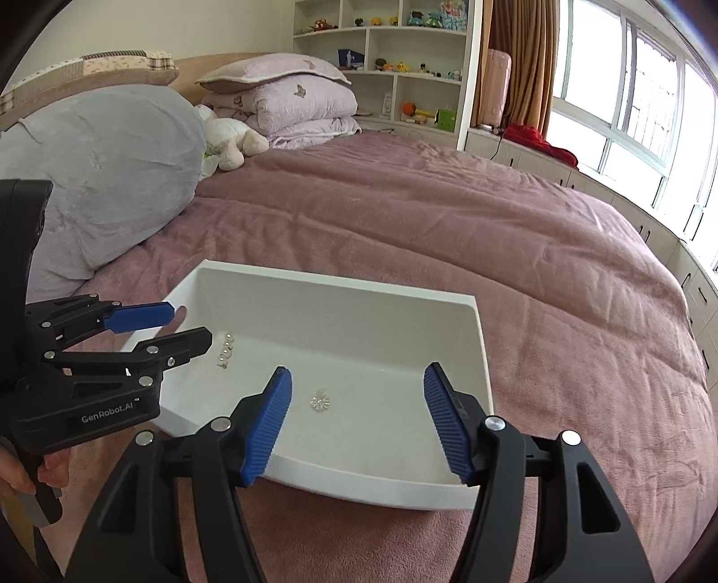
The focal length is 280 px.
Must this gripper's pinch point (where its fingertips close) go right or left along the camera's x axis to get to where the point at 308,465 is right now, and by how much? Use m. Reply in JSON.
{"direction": "left", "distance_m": 0.027}

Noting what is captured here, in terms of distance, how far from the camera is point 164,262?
422 mm

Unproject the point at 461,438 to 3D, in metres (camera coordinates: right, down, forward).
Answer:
(0.032, 0.043, 0.073)

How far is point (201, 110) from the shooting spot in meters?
0.728

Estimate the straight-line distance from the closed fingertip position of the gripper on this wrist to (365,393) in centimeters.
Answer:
15.5

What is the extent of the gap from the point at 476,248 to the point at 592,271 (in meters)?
0.269

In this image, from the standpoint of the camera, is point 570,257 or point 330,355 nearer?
point 330,355

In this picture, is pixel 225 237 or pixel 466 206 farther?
pixel 466 206

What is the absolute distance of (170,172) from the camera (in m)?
0.428

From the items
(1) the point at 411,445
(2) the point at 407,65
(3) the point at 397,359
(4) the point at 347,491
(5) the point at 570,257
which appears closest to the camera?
(4) the point at 347,491

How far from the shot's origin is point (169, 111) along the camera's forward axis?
1.213 ft

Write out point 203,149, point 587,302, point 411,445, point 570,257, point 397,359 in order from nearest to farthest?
1. point 411,445
2. point 397,359
3. point 587,302
4. point 570,257
5. point 203,149

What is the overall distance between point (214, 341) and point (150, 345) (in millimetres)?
208

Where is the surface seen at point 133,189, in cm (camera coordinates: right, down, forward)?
(-42.9, -20.7, 36.2)

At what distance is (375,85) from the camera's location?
4.088ft

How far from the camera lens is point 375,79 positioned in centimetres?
120.4

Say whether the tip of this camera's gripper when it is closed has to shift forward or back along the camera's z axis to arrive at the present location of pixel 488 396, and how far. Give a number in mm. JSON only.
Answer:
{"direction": "forward", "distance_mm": 28}

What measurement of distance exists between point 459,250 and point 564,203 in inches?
26.98

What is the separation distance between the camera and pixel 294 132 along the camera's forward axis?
0.940 meters

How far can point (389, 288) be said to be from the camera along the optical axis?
0.808 feet

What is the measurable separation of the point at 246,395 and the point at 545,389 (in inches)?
13.31

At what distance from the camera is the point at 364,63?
1159 mm

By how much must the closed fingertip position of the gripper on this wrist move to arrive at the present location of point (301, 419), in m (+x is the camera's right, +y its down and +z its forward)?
(-0.057, 0.081, 0.117)

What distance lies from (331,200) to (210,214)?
286 mm

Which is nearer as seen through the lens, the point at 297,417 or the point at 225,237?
the point at 297,417

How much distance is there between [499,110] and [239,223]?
5.923 feet

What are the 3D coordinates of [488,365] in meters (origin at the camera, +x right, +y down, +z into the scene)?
(0.150, 0.078, 0.287)
